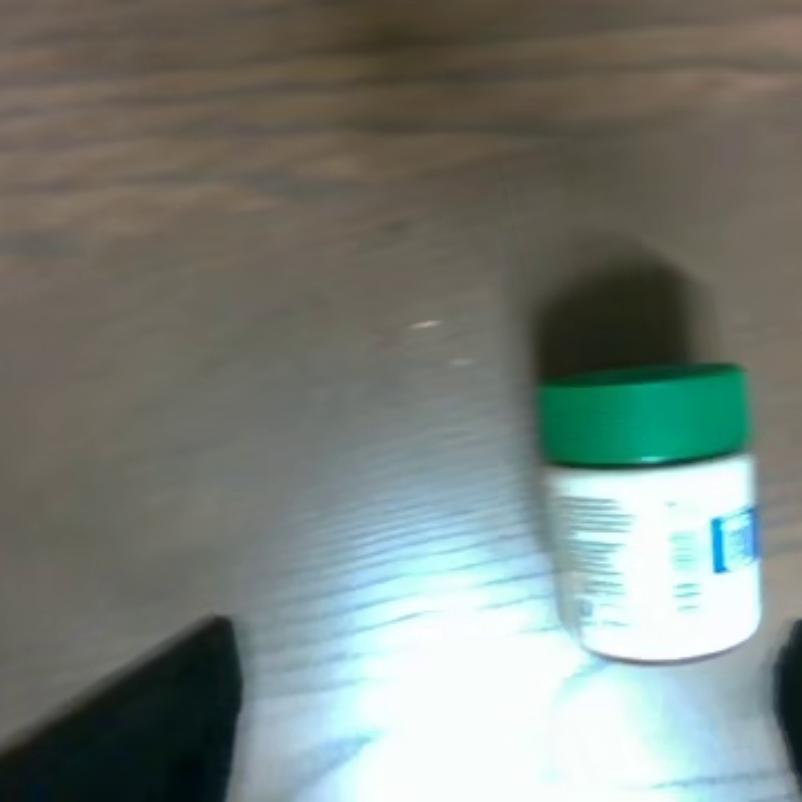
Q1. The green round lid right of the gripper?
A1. Yes.

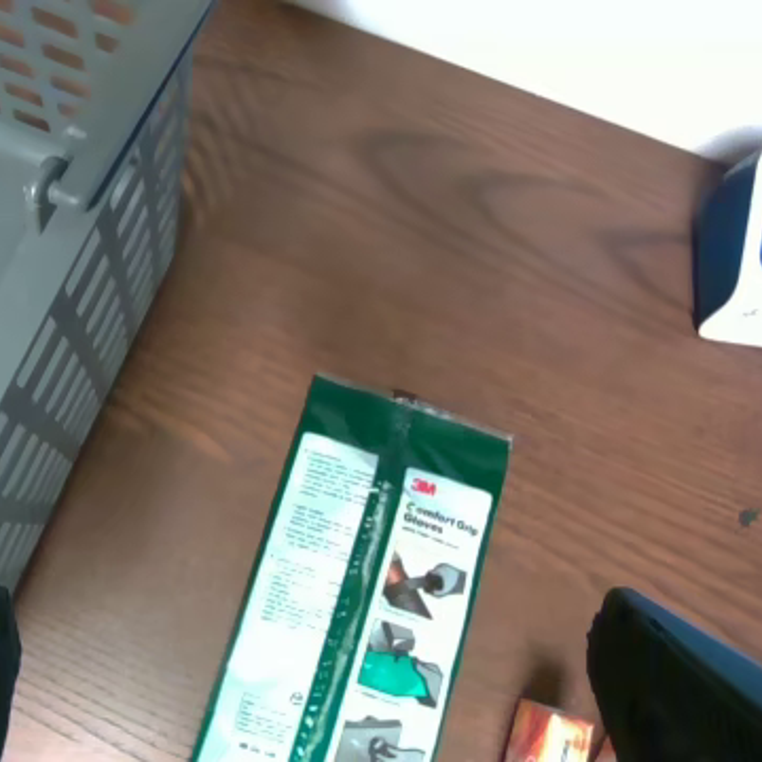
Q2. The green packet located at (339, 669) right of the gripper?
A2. Yes.

